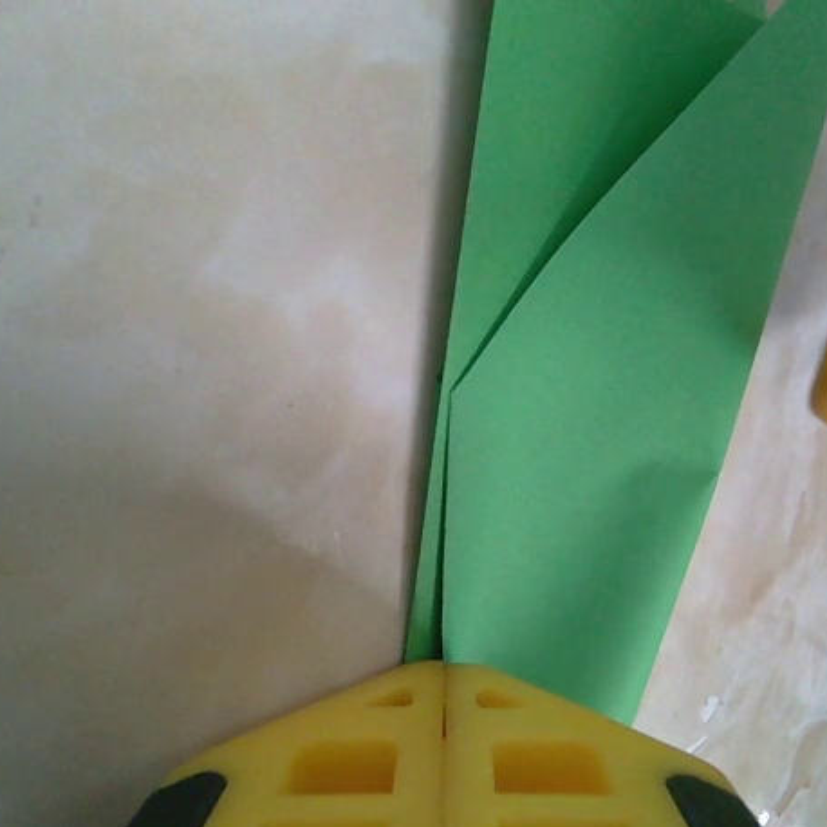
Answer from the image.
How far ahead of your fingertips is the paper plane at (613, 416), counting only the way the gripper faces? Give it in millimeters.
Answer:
24 millimeters
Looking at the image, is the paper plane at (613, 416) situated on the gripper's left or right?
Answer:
right
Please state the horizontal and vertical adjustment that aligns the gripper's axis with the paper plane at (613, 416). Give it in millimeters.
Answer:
right: 24 millimeters / up: 30 millimeters
